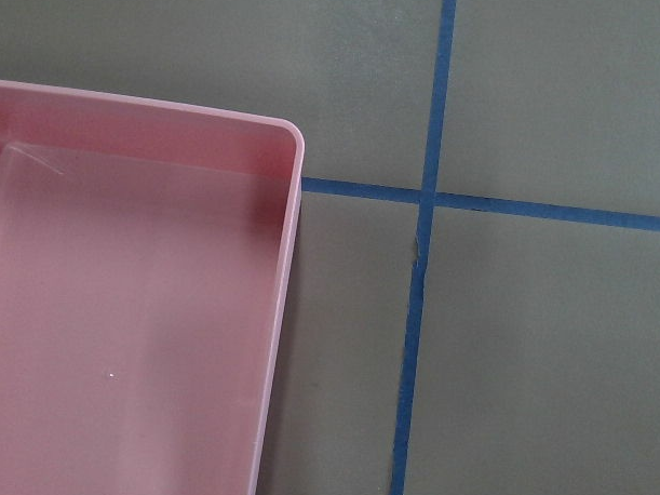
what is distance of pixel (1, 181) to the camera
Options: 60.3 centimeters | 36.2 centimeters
36.2 centimeters
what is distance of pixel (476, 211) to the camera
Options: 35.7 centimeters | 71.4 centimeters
35.7 centimeters
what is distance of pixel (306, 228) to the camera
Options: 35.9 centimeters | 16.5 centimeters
35.9 centimeters
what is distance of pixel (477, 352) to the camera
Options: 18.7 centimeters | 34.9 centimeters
34.9 centimeters
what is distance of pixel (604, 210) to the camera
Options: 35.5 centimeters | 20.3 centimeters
35.5 centimeters
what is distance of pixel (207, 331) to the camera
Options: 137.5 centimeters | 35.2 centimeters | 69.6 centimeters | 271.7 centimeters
35.2 centimeters
